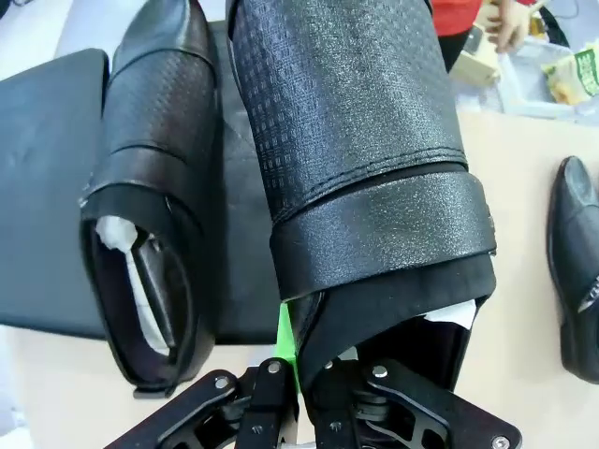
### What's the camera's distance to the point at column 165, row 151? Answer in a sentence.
From where the picture was taken, the point at column 165, row 151 is about 0.162m away.

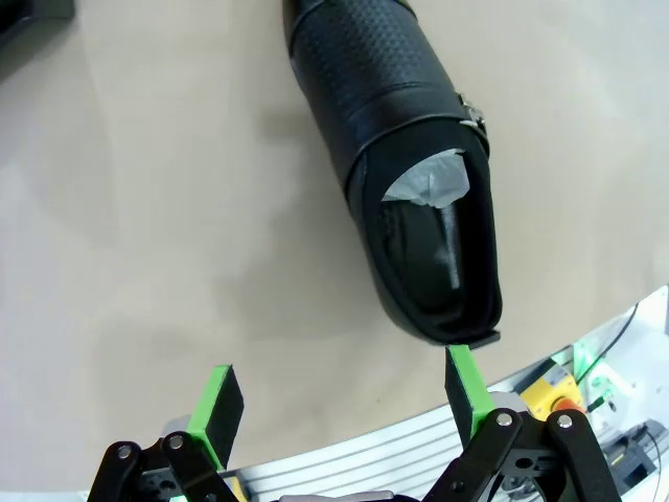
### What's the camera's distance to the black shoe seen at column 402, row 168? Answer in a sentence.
From where the picture was taken, the black shoe seen at column 402, row 168 is about 0.160m away.

